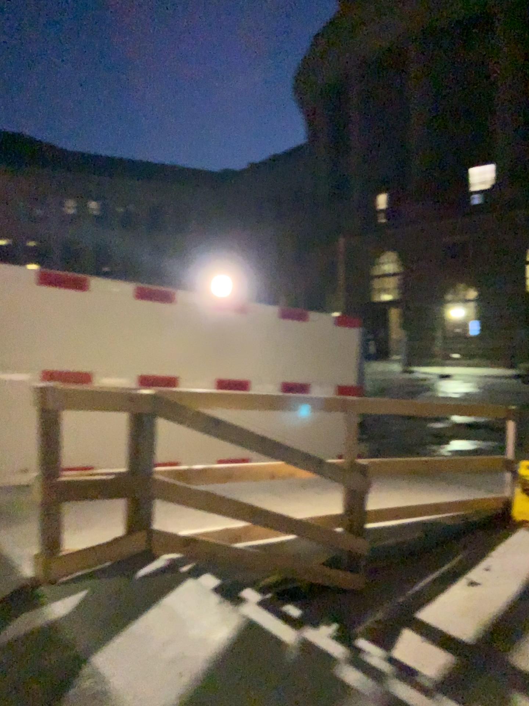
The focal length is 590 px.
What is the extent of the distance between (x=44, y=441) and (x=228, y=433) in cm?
122

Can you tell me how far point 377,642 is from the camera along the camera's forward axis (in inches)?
153

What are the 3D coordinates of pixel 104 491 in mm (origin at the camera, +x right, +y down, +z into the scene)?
(-938, 860, 3504)

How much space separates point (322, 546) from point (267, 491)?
2.26 ft

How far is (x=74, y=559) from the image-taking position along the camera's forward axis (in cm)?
347

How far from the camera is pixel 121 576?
3246 millimetres

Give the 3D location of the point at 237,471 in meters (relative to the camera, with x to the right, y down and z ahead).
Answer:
(-0.19, 0.91, 4.30)

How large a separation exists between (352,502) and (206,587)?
195 centimetres

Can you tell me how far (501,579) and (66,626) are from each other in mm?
3557

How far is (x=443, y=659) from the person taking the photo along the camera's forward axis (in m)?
3.74

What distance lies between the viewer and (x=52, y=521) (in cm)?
330

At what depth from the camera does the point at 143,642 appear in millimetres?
2547

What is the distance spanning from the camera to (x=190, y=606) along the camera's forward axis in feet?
9.37

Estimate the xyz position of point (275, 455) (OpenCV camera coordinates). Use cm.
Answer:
(9, 79, 426)

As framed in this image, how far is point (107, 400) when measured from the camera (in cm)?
350

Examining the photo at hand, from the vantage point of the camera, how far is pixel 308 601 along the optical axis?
429 centimetres
